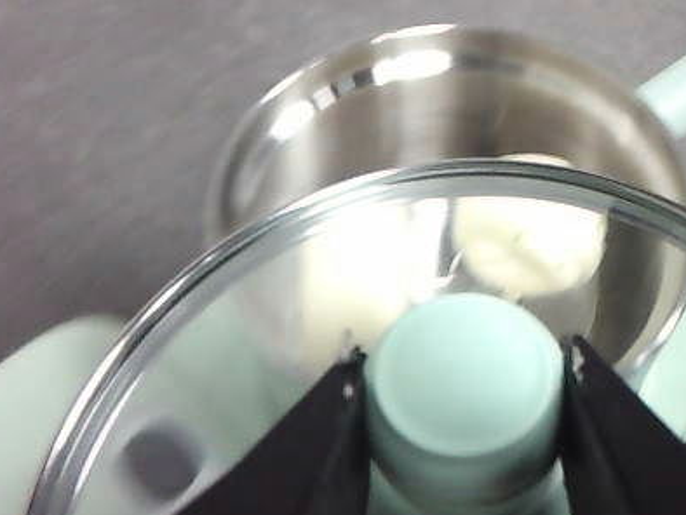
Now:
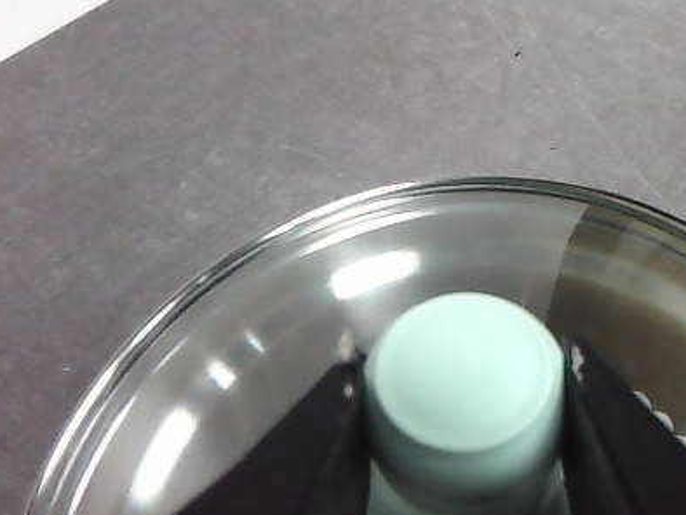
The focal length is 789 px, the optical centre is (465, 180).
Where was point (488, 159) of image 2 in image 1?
[498, 23]
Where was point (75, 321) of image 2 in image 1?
[160, 95]
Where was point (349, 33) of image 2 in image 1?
out of view
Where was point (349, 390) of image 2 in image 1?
on the gripper
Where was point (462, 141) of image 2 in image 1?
[479, 6]
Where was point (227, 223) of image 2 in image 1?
[281, 41]
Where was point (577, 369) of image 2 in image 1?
on the gripper
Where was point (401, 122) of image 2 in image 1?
out of view
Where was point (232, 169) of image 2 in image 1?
out of view
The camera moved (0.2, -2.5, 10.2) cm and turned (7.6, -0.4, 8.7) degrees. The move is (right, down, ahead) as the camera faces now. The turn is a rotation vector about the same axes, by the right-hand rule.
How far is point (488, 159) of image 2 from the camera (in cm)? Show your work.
Same point in image 1: (498, 23)
Lens distortion: small
With the camera's turn undone = (498, 23) rotated by (-7.6, 0.4, -8.7) degrees = (487, 126)
Parallax in y = 126 - 159 = -33 px
Pixels from centre = 126 - 180 = -54 px
Depth = (focal length × move down - pixels from centre × move ahead) / parallax = (789 × (-2.5) - (-54) × 10.2) / (-33) = (-1972.5 - (-550.8)) / (-33) = -1421.7 / (-33) = 43.1 cm
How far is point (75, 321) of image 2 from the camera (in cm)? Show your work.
Same point in image 1: (160, 95)
Lens distortion: small
With the camera's turn undone = (160, 95) rotated by (-7.6, 0.4, -8.7) degrees = (165, 246)
Parallax in x = 165 - 75 = 90 px
Pixels from centre = 165 - 465 = -300 px
Depth = (focal length × move right - pixels from centre × move ahead) / parallax = (789 × 0.2 - (-300) × 10.2) / 90 = (157.8 - (-3060)) / 90 = 3217.8 / 90 = 35.8 cm
